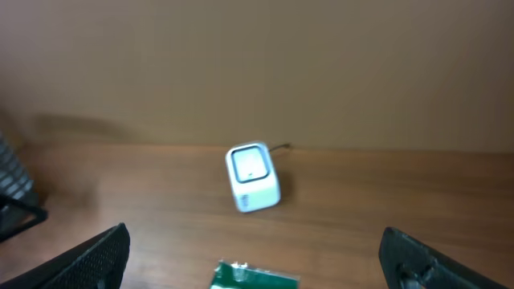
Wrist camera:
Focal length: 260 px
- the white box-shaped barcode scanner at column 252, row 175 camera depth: 53.0 cm
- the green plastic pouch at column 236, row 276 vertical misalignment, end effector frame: down by 31.3 cm
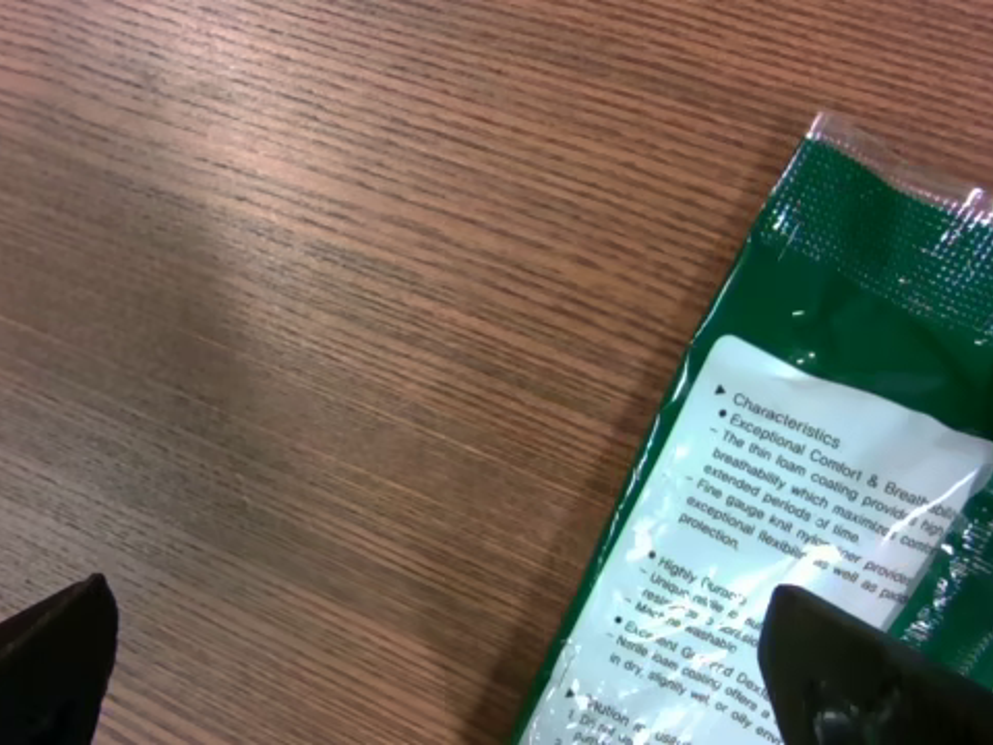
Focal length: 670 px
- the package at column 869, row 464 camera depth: 12.3 cm
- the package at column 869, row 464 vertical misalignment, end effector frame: up by 0.4 cm
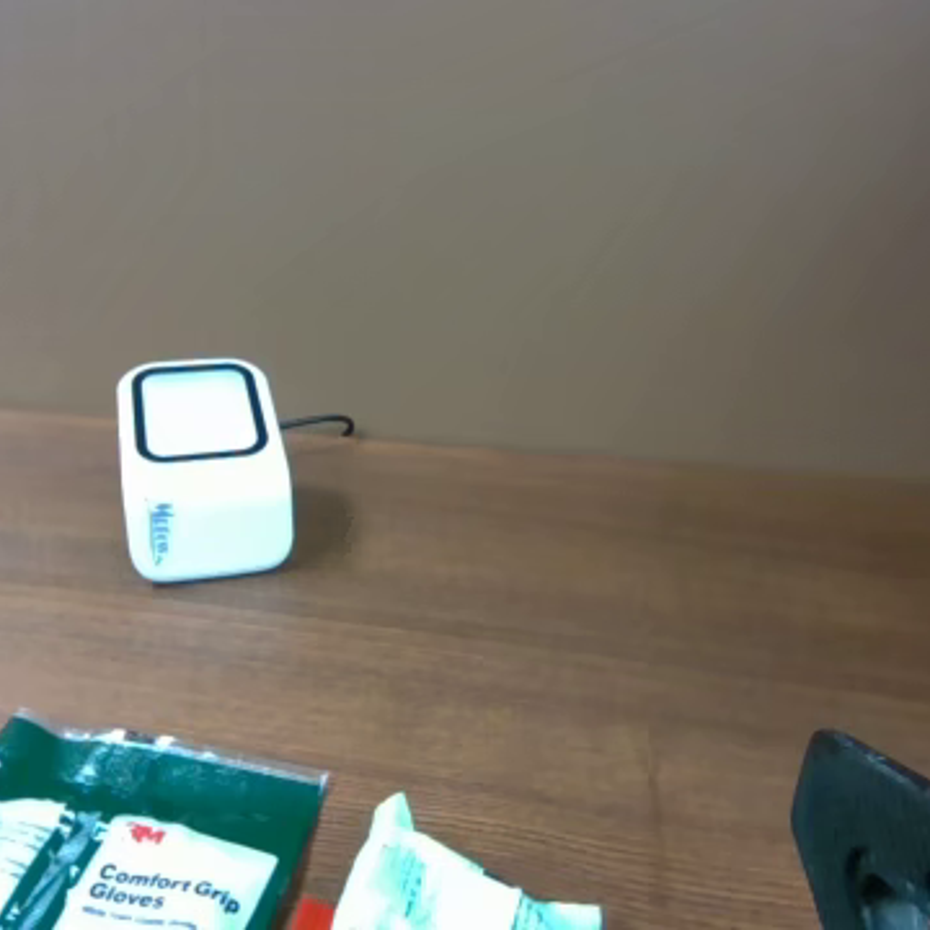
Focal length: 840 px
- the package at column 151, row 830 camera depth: 29.5 cm
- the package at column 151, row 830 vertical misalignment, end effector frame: down by 17.0 cm
